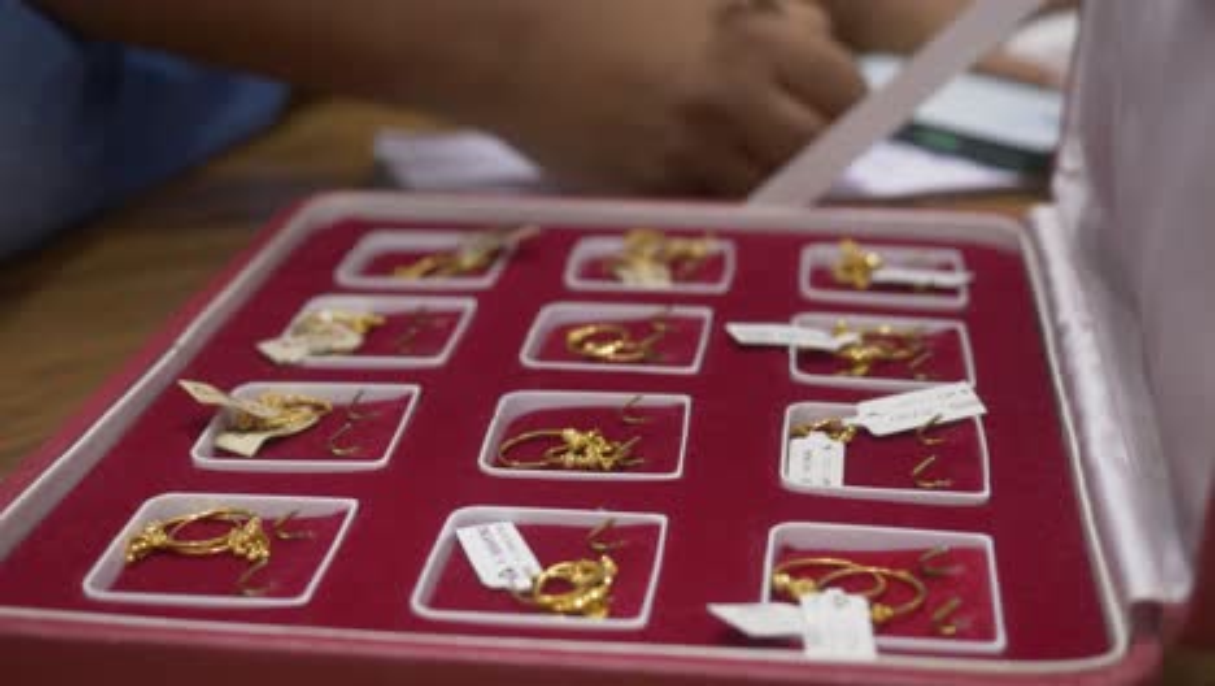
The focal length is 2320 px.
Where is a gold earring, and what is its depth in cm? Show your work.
Pixel: (572, 450)
Endpoints: (499, 450), (642, 458)
Span in pixels = √((642 - 499)² + (458 - 450)²) = 143 px
True span ≈ 2.5 cm
Distance from the camera = focal length × true span / span in pixels = 2320 × 2.5 / 143 = 40.6 cm
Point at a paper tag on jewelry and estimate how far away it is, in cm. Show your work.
Pixel: (917, 409)
Endpoints: (850, 422), (982, 401)
Span in pixels = √((982 - 850)² + (422 - 401)²) = 134 px
True span ≈ 2.4 cm
Distance from the camera = focal length × true span / span in pixels = 2320 × 2.4 / 134 = 41.6 cm
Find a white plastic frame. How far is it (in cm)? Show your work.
Pixel: (206, 502)
Endpoints: (84, 578), (351, 520)
Span in pixels = √((351 - 84)² + (578 - 520)²) = 273 px
True span ≈ 4.3 cm
Distance from the camera = focal length × true span / span in pixels = 2320 × 4.3 / 273 = 36.5 cm
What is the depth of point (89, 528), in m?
0.38
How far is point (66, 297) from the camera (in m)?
0.51
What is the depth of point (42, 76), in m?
0.51
